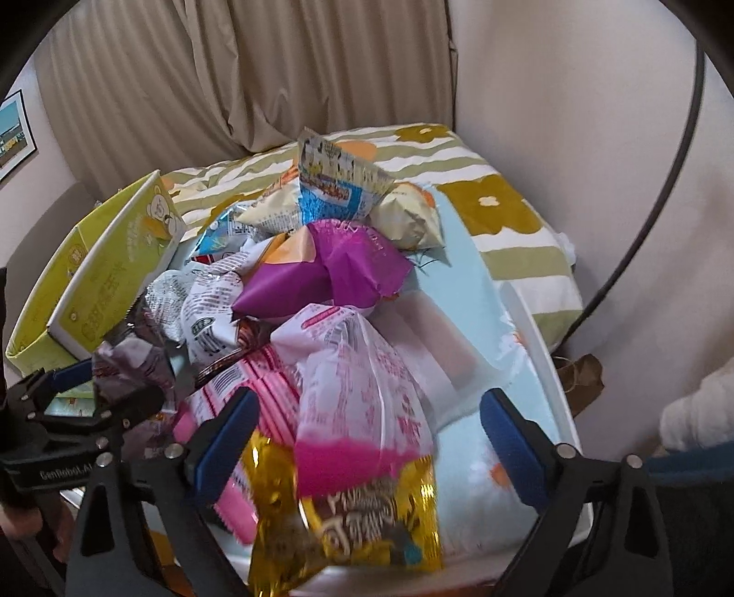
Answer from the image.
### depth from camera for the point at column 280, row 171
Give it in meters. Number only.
0.823

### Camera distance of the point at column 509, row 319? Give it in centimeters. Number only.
19.4

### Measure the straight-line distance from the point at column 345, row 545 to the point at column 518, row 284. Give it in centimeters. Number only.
50.0

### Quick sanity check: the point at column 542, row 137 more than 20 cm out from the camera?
yes

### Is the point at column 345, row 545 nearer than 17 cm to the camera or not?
yes

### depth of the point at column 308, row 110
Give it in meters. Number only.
1.018

